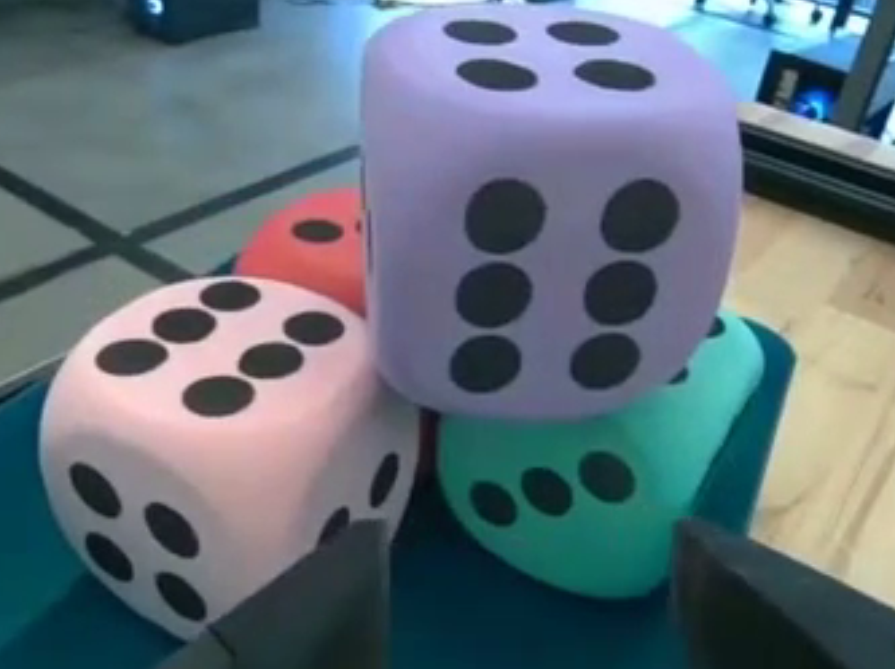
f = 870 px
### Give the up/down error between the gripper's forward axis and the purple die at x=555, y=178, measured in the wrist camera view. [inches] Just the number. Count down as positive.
-1.5

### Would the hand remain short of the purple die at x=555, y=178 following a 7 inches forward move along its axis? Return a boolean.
false

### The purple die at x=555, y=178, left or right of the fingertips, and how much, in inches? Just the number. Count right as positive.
0.3

